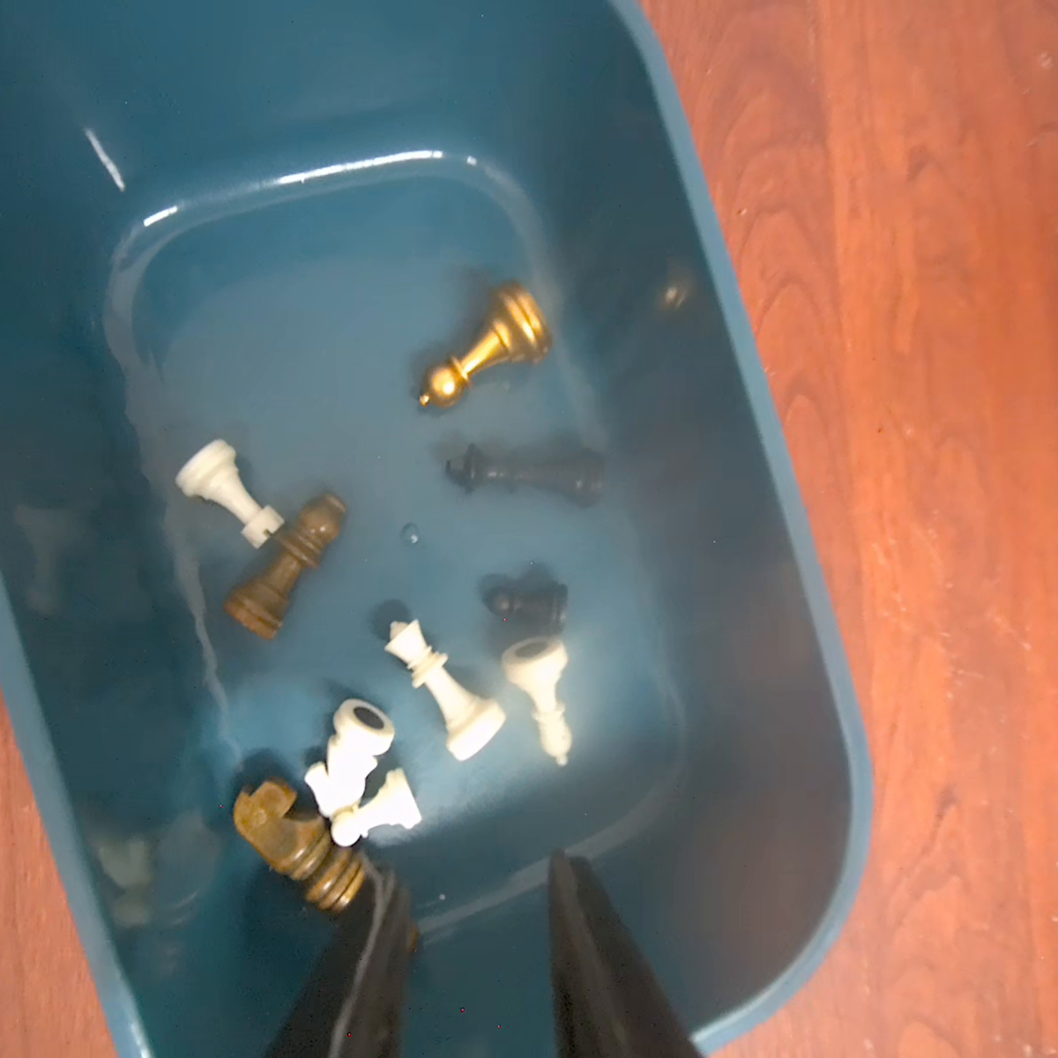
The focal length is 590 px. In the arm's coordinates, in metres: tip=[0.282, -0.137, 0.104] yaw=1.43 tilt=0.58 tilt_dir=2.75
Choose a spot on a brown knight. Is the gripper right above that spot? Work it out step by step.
Brown knight: pixel (291, 844)
Where the gripper would land: (441, 741)
Error right in the picture ≈ -0.042 m
Error up in the picture ≈ -0.022 m
Picture right, in the arm's axes = (cos(yaw), sin(yaw)) = (cos(1.43), sin(1.43)) = (0.140, 0.990)
Picture up, in the arm's axes = (-sin(yaw), cos(yaw)) = (-0.990, 0.140)
Move = error right * picture right + error up * picture up = -0.042 * (0.140, 0.990) + (-0.022) * (-0.990, 0.140) = (0.016, -0.045) m
New position = tip + move = (0.282, -0.137) + (0.016, -0.045) = (0.298, -0.182) m
Distance to move = sqrt(0.016^2 + (-0.045)^2) = 0.048 m
Lined up (within 0.02 m)? 0.048 >= 0.02, so no
